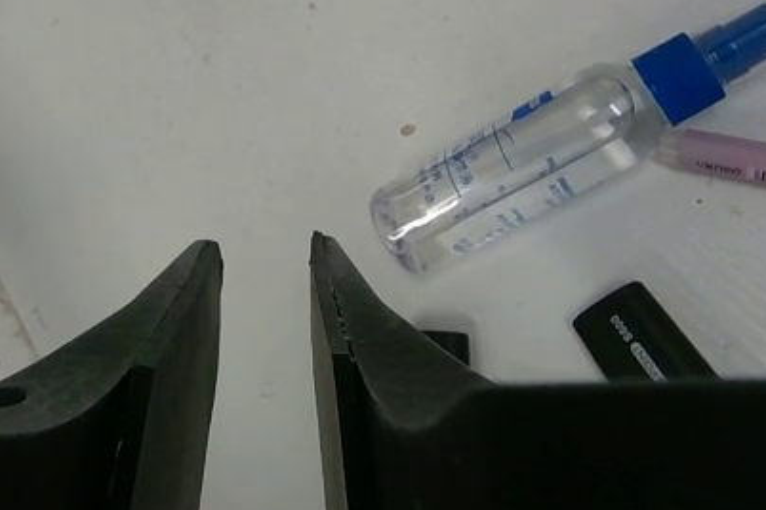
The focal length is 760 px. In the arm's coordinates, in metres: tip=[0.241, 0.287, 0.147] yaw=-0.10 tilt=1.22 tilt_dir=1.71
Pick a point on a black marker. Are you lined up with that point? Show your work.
Black marker: at (641, 335)
Going straight down, the gripper lands at: (482, 298)
Error right in the picture ~ 0.050 m
Error up in the picture ~ -0.014 m
Picture right, in the arm's axes = (cos(yaw), sin(yaw)) = (cos(-0.10), sin(-0.10)) = (0.995, -0.100)
Picture up, in the arm's axes = (-sin(yaw), cos(yaw)) = (0.100, 0.995)
Move = error right * picture right + error up * picture up = 0.050 * (0.995, -0.100) + (-0.014) * (0.100, 0.995) = (0.048, -0.019) m
Goal = tip + move = (0.241, 0.287) + (0.048, -0.019) = (0.289, 0.268) m
Distance to move = sqrt(0.048**2 + (-0.019)**2) = 0.052 m
Lined up (within 0.02 m)? 0.052 >= 0.02, so no
